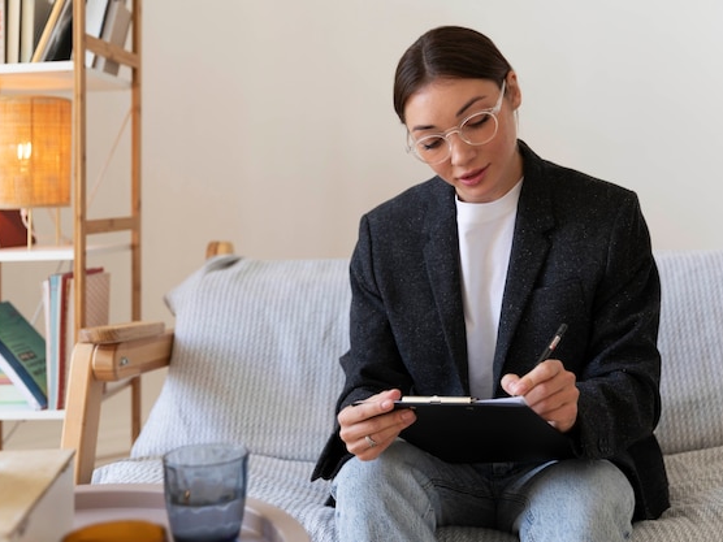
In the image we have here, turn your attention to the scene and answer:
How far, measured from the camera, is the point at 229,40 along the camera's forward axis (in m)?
2.70

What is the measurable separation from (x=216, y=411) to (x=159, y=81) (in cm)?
119

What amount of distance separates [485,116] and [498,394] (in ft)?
1.30

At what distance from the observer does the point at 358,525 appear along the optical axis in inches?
50.0

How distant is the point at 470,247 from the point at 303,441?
0.54 m

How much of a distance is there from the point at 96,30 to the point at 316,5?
0.64 metres

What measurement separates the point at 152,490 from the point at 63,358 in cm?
101

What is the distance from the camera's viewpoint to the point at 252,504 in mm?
1130

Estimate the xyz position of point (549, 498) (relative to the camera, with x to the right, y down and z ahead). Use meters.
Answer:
(0.24, 0.29, 1.32)

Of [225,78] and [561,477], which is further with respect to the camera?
[225,78]

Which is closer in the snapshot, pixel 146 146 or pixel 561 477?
pixel 561 477

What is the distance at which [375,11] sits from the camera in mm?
2559

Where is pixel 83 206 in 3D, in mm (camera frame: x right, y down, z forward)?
(-561, -131, 2083)

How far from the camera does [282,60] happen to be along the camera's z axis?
265 cm

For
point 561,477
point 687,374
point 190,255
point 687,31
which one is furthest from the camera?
point 190,255

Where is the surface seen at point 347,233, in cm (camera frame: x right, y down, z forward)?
(-4, -10, 265)

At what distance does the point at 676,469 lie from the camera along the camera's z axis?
1703 mm

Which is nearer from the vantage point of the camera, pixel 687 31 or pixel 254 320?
pixel 254 320

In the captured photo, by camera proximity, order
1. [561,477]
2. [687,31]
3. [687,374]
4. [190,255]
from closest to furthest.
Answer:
[561,477] < [687,374] < [687,31] < [190,255]

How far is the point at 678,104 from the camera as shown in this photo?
2.39m

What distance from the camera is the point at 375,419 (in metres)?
1.29

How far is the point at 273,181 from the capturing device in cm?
270

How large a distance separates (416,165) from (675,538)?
4.48 feet
